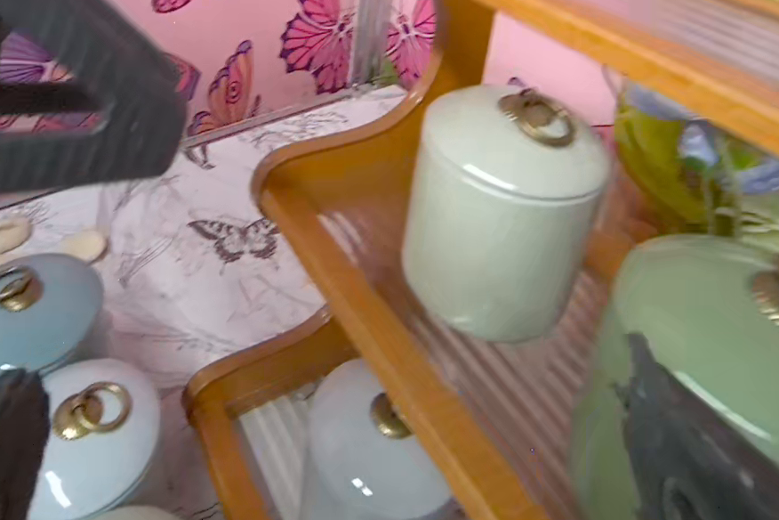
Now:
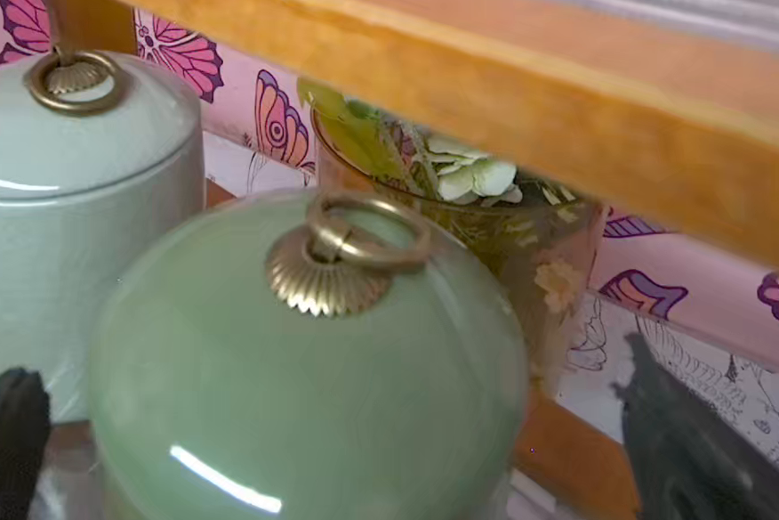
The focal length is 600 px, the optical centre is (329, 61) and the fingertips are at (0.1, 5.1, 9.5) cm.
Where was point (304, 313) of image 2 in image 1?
out of view
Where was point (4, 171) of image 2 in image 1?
[507, 175]
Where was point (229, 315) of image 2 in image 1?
[727, 314]
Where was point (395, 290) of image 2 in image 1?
out of view
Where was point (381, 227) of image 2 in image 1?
out of view
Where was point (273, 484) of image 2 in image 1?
[766, 418]
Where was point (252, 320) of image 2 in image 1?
[746, 322]
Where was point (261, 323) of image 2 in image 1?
[752, 325]
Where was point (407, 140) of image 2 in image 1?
[723, 194]
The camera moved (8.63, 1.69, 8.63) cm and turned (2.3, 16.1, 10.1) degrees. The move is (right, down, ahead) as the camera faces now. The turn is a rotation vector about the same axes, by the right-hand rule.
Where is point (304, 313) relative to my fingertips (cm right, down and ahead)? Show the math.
Same point in image 1: out of view, so can't triangulate
Depth by eye ~ 9.8 cm
Right of the camera ~ -0.4 cm
Down from the camera ~ 3.8 cm
Offset = (right, down, depth) - fingertips = (-0.4, 3.8, 9.8) - (0.1, 5.1, 9.5) = (-0.5, -1.3, 0.3) cm
Would closing now pinch that exact spot? maybe
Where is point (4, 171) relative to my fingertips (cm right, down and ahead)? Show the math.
Same point in image 1: (507, 175)
Lens distortion: small
Without the rotation = (507, 175) rotated by (-2.3, -16.1, -10.1) degrees = (353, 177)
Disparity in x = 353 - 4 = 349 px
Pixels from centre = 353 - 329 = 24 px
Depth = (focal length * move right - pixels from centre * move ahead) / disparity = (600 * 8.63 - 24 * 8.63) / 349 = (5178 - 207.12) / 349 = 4970.88 / 349 = 14.2 cm
Right of the camera ~ -7.7 cm
Down from the camera ~ 2.4 cm
Offset = (right, down, depth) - fingertips = (-7.7, 2.4, 14.2) - (0.1, 5.1, 9.5) = (-7.8, -2.7, 4.7) cm
Would closing now pinch that exact spot? no
